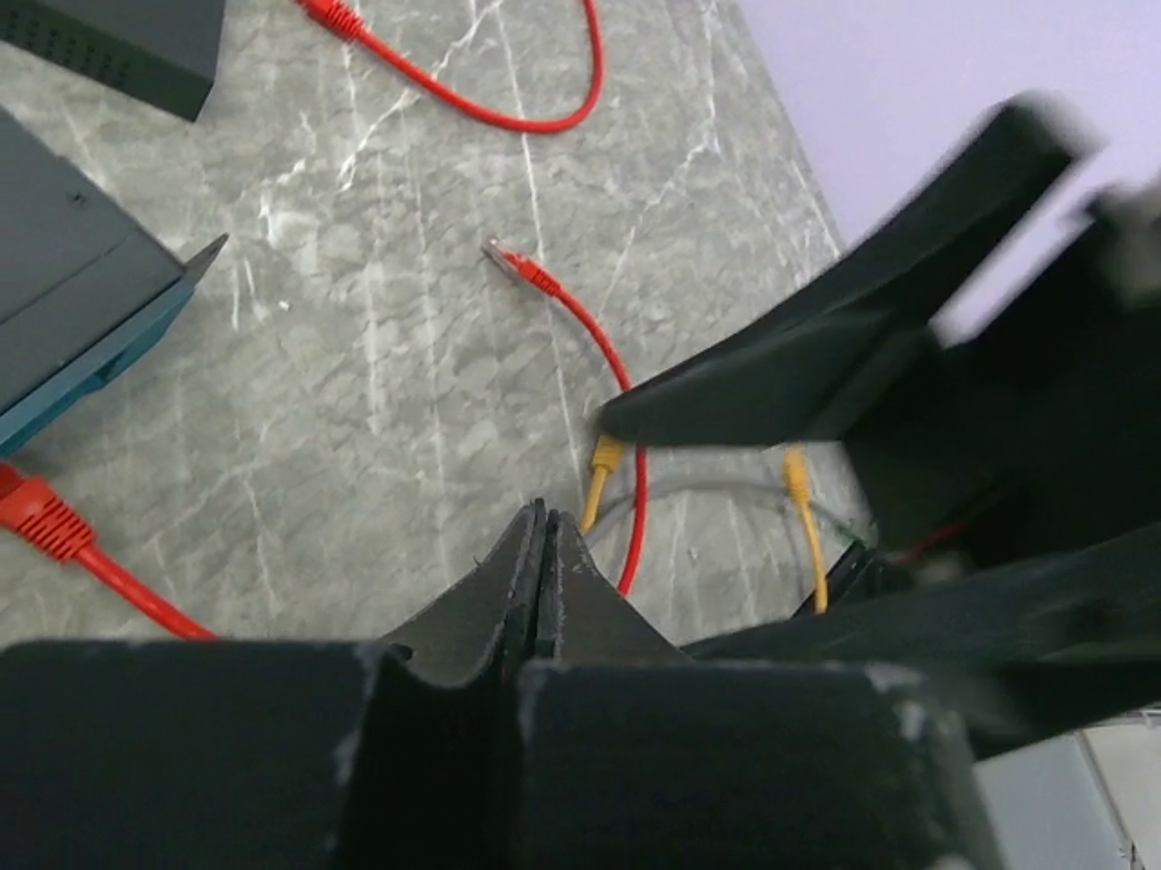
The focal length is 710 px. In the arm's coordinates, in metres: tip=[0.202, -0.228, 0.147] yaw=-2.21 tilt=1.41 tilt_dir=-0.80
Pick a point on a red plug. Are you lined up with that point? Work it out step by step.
Red plug: at (33, 512)
Where the gripper would land if lowered straight down: (290, 620)
Error right in the picture ≈ -0.079 m
Error up in the picture ≈ 0.012 m
Picture right, in the arm's axes = (cos(yaw), sin(yaw)) = (cos(-2.21), sin(-2.21)) = (-0.597, -0.803)
Picture up, in the arm's axes = (-sin(yaw), cos(yaw)) = (0.803, -0.597)
Move = error right × picture right + error up × picture up = -0.079 × (-0.597, -0.803) + 0.012 × (0.803, -0.597) = (0.057, 0.056) m
Target = tip + move = (0.202, -0.228) + (0.057, 0.056) = (0.259, -0.172) m
Length of the move = √(0.057² + 0.056²) = 0.080 m
Lined up (within 0.02 m)? 0.080 ≥ 0.02, so no
